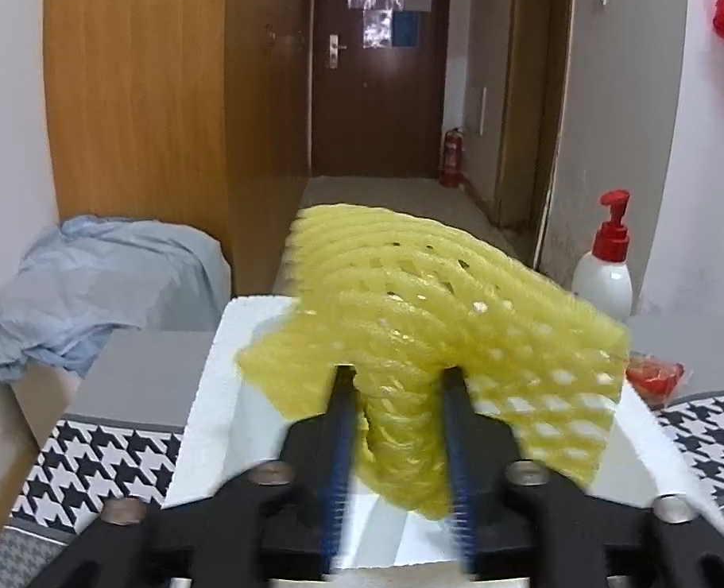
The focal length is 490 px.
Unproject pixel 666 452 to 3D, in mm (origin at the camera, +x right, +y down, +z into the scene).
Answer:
(111, 62, 149)

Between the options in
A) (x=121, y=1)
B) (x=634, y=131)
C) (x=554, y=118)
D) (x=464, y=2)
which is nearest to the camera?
(x=121, y=1)

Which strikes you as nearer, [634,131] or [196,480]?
[196,480]

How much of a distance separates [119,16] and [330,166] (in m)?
2.795

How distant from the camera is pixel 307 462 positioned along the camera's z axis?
0.285 ft

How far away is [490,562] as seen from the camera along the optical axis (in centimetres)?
6.9

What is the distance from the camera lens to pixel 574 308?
0.367 ft

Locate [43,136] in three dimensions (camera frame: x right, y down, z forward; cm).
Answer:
(-97.0, -44.5, 118.9)

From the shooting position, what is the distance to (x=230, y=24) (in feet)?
3.837

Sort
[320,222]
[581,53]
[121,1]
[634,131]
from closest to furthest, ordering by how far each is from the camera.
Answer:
[320,222], [121,1], [634,131], [581,53]

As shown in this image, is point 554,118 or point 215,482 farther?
point 554,118

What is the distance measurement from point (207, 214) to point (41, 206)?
53.7cm

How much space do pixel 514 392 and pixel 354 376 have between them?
0.039 metres

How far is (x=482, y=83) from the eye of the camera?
306.7 centimetres

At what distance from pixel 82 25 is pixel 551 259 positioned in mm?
2060

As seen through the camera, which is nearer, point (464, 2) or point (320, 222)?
point (320, 222)

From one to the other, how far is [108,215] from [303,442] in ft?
4.913

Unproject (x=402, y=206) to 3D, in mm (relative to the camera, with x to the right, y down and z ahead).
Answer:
(268, -578, 3219)

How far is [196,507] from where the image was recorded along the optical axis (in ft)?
0.261

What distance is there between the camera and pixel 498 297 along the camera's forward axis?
0.373 feet

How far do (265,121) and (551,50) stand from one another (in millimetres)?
1508

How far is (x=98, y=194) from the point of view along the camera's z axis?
4.322ft

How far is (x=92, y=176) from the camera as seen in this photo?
1.291 meters
